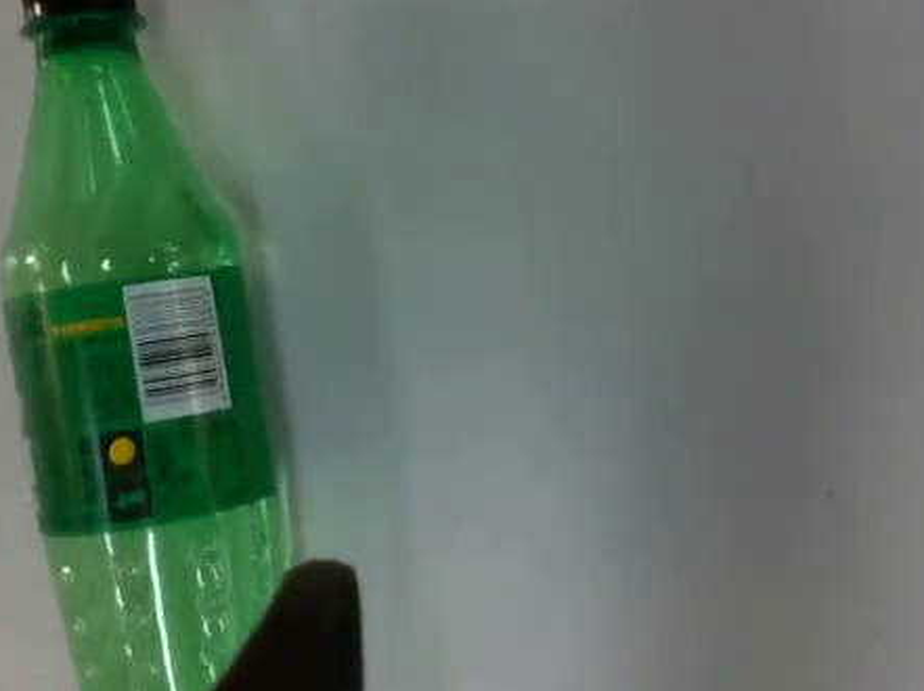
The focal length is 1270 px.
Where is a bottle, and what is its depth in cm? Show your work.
Location: (162, 524)
Edge pixels: (14, 376), (250, 338)
Apparent size = √((250 − 14)² + (376 − 338)²) = 239 px
True size ≈ 6.0 cm
Depth = focal length × true size ÷ apparent size = 1270 × 6.0 ÷ 239 = 31.9 cm
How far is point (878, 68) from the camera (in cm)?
34.9
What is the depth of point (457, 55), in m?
0.36
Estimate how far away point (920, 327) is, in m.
0.35
